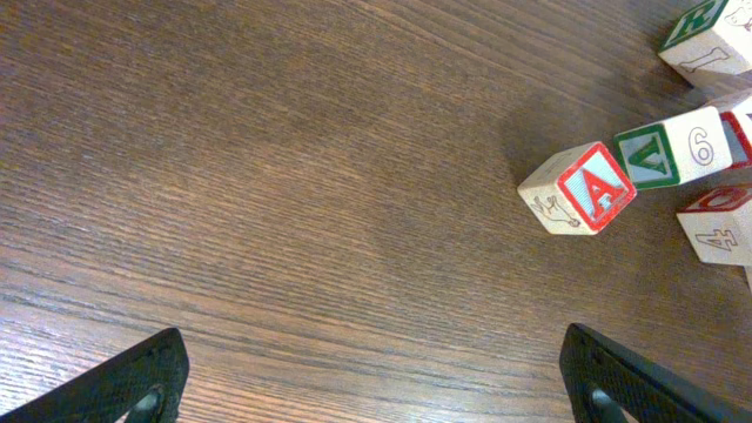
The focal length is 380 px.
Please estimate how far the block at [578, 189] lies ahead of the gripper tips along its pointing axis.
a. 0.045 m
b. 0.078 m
b.

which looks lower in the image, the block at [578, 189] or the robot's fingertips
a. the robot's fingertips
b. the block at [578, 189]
a.

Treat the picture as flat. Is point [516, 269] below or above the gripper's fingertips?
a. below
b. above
b.

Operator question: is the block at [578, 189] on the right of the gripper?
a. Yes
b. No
a.

